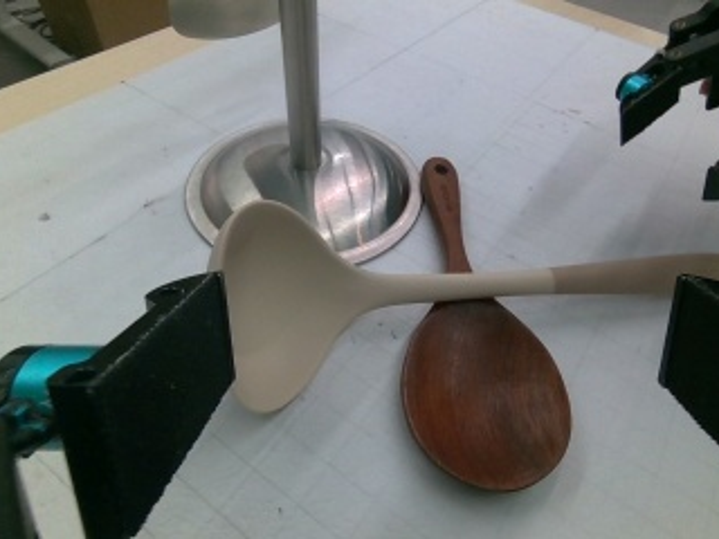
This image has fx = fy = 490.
From this vantage point, how far off is the spot at (659, 129)? [millimetres] Around 386 mm.
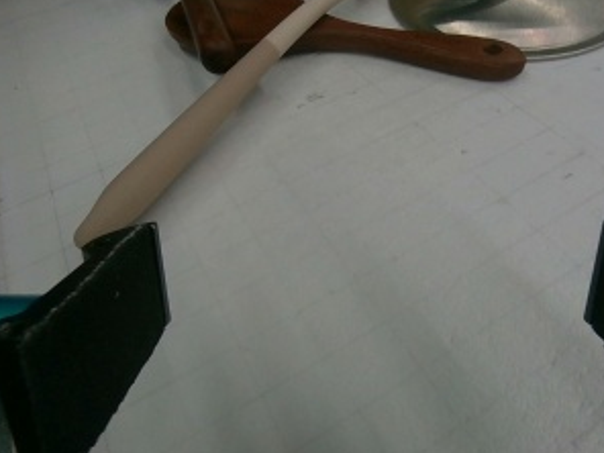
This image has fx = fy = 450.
From this vantage point, how far off is the spot at (84, 62)? [millimetres] Around 283 mm.
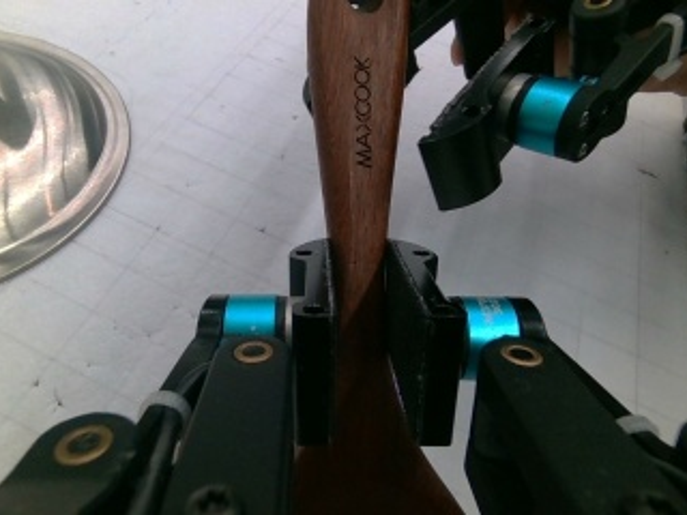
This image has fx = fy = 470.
From this vantage point, how far off is the spot at (638, 24)? [millimetres] Around 138 mm.
